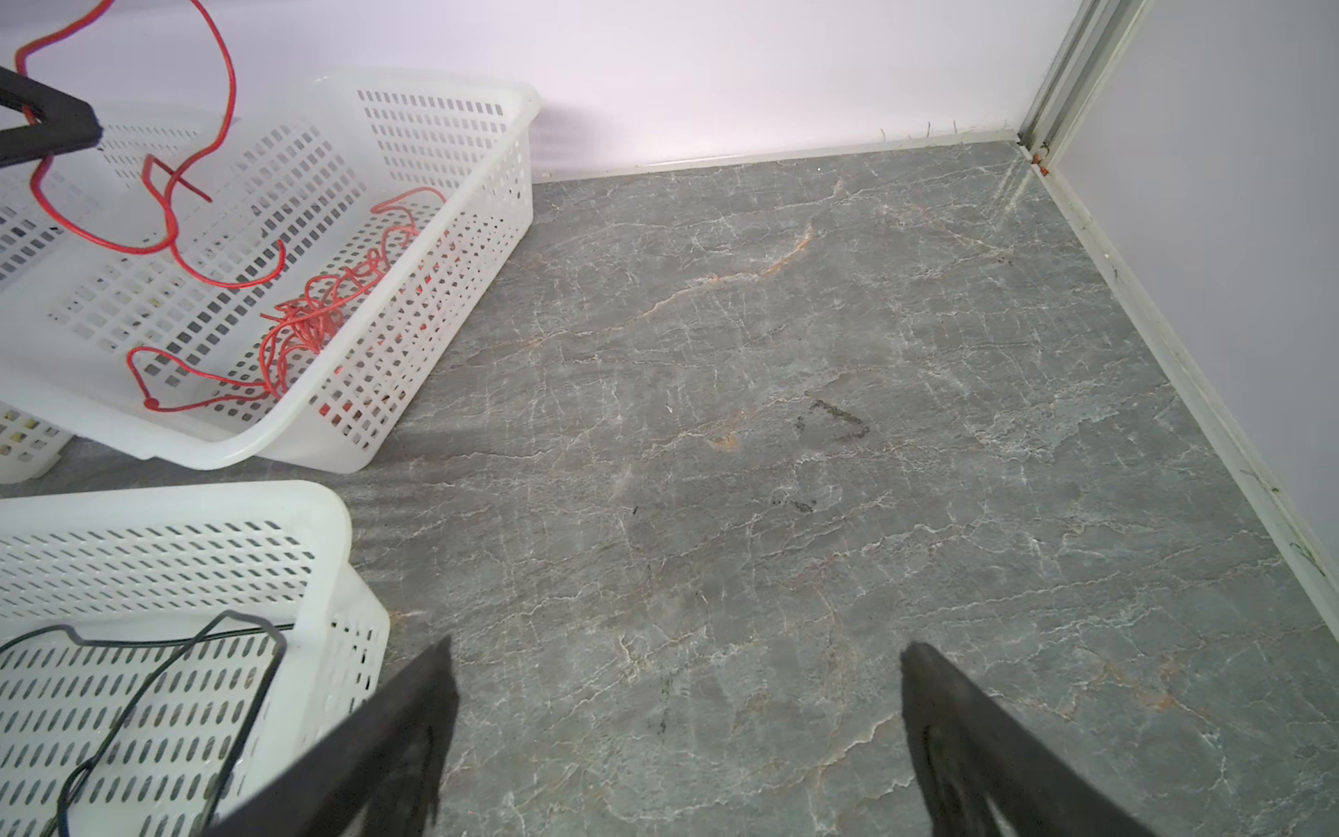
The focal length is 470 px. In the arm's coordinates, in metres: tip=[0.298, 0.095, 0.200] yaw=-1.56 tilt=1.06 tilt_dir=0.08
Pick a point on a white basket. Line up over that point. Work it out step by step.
White basket: pixel (127, 565)
Where the gripper would land: (712, 711)
Error right in the picture: about -0.309 m
Error up in the picture: about 0.063 m
Picture right, in the arm's axes = (cos(yaw), sin(yaw)) = (cos(-1.56), sin(-1.56)) = (0.011, -1.000)
Picture up, in the arm's axes = (-sin(yaw), cos(yaw)) = (1.000, 0.011)
Move = error right * picture right + error up * picture up = -0.309 * (0.011, -1.000) + 0.063 * (1.000, 0.011) = (0.060, 0.310) m
Target = tip + move = (0.298, 0.095) + (0.060, 0.310) = (0.358, 0.405) m
Distance to move = sqrt(0.060^2 + 0.310^2) = 0.316 m
Already lined up (within 0.02 m)? 0.316 >= 0.02, so no
